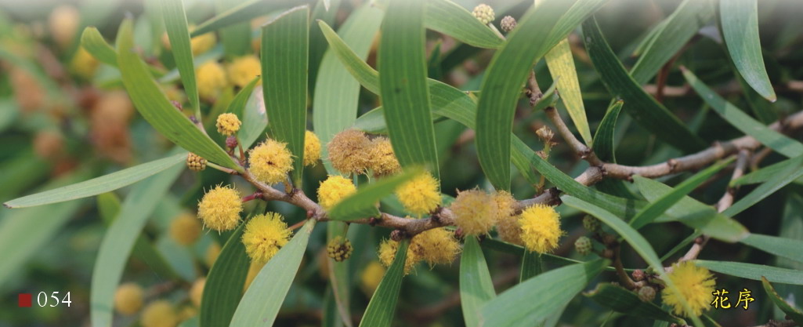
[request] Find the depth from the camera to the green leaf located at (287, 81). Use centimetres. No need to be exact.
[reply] Looks like 17 cm.
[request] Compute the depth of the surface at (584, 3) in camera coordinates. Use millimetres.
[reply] Its depth is about 173 mm.
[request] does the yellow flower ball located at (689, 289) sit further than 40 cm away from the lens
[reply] Nope.
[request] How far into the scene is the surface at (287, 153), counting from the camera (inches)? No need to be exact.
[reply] 7 in, roughly.
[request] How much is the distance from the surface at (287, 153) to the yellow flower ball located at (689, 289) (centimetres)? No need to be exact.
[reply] approx 9 cm
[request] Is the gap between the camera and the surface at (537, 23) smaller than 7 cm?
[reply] Nope.
